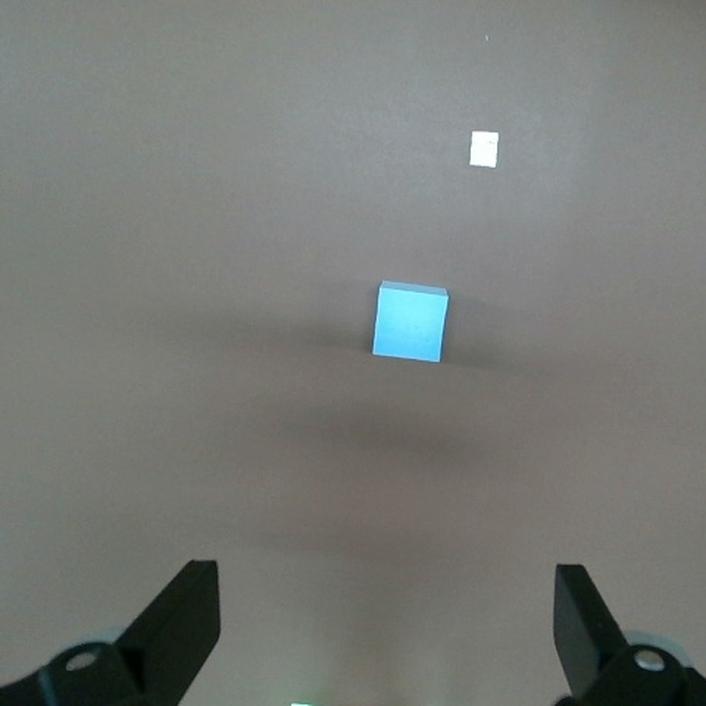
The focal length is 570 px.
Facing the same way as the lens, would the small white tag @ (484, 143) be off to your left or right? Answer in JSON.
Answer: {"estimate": "right"}
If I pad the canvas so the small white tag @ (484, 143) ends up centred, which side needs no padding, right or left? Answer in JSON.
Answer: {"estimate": "left"}
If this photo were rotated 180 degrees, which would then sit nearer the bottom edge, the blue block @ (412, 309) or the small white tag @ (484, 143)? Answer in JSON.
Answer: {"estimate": "the small white tag"}
